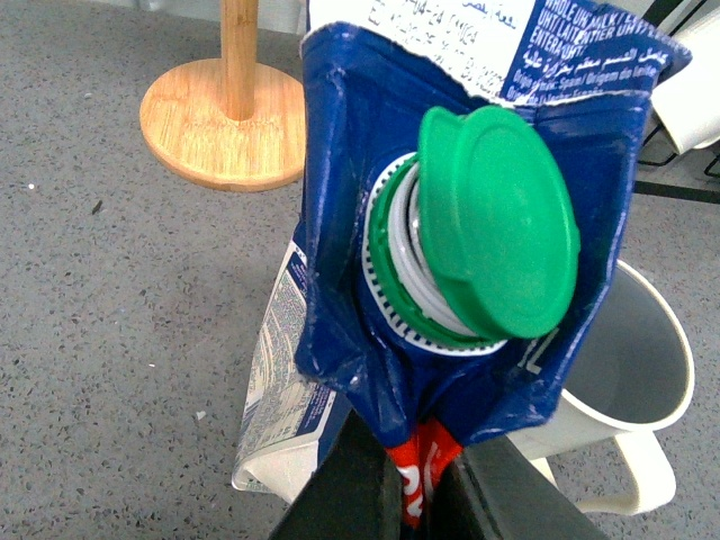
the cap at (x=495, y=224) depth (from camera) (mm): 57
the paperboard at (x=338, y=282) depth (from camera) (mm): 66
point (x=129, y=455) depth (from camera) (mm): 198
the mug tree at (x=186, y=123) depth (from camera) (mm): 303
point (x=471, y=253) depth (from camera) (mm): 55
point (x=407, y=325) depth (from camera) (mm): 65
